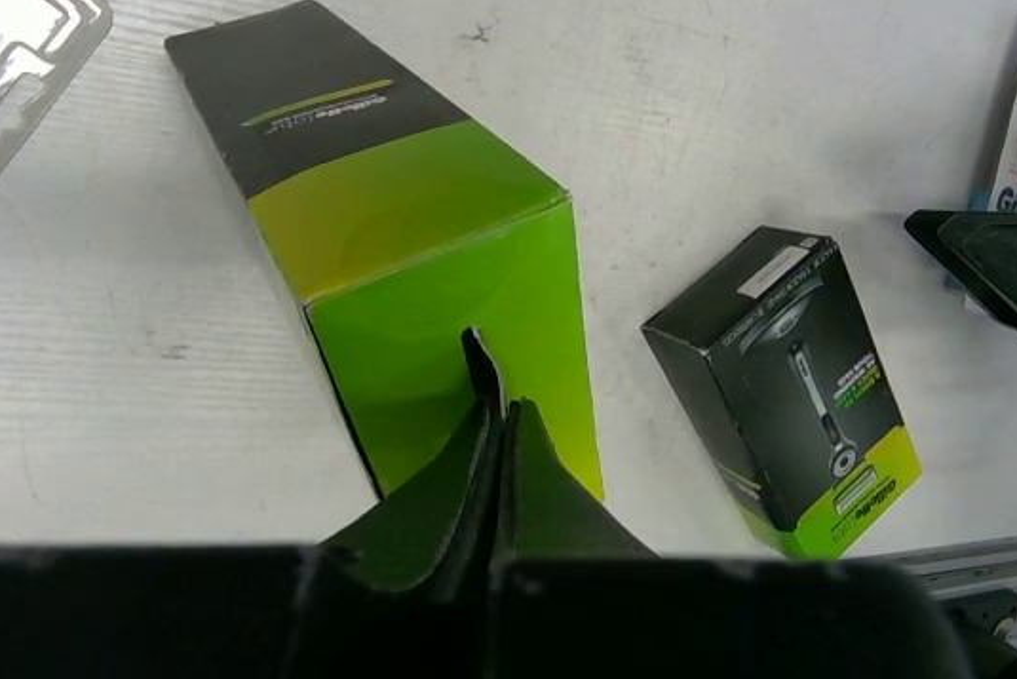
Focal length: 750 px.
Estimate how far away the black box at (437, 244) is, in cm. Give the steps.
Real size ≈ 5.1 cm
Edges: (303, 308), (561, 187)
Size in the image = √((561 − 303)² + (308 − 187)²) = 285 px
Depth = focal length × real size ÷ size in the image = 750 × 5.1 ÷ 285 = 13.4 cm
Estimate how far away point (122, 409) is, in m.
0.302
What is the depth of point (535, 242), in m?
0.136
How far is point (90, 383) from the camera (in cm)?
29.5
